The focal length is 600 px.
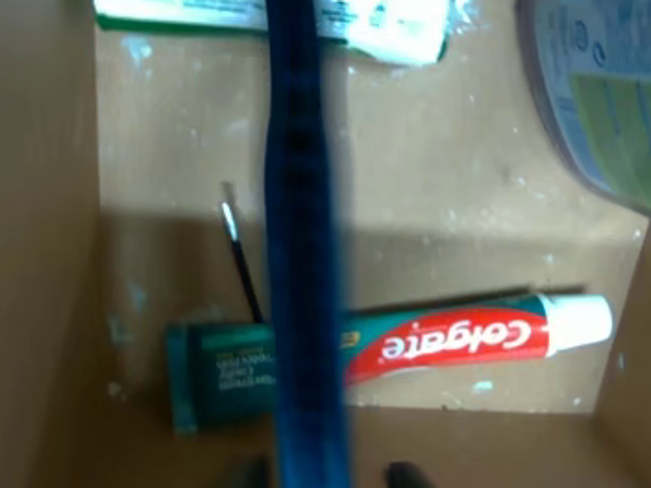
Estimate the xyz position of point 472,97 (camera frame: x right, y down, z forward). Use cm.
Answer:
(4.5, -4.4, 18.5)

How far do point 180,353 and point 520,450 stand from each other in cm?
12.0

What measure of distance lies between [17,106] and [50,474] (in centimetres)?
8.9

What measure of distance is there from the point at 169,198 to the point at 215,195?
14mm

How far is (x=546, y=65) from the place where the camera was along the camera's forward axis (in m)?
0.166

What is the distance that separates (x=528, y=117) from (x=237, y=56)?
90 millimetres

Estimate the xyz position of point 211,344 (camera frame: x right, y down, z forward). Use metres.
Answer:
(-0.037, 0.033, 0.195)

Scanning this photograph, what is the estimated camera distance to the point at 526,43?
0.179m

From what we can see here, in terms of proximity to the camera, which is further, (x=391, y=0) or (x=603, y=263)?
(x=603, y=263)

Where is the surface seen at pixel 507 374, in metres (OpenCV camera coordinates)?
(0.067, 0.048, 0.218)

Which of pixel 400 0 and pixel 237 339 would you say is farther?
pixel 237 339

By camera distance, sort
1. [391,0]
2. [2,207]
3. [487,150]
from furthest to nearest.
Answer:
[487,150] > [391,0] > [2,207]

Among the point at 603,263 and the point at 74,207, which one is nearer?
the point at 74,207

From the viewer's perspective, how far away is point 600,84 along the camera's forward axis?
140 millimetres

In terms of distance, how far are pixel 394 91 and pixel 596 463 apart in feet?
0.462

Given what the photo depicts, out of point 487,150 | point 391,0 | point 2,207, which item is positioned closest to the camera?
point 2,207

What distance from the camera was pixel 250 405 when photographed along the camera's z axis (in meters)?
0.196

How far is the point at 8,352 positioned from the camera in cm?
11.9

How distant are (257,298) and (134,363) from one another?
0.161 ft

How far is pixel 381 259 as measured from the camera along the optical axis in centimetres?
19.9

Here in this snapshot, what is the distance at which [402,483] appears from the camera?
0.080m

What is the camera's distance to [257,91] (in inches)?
7.06

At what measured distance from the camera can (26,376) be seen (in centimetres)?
13.0
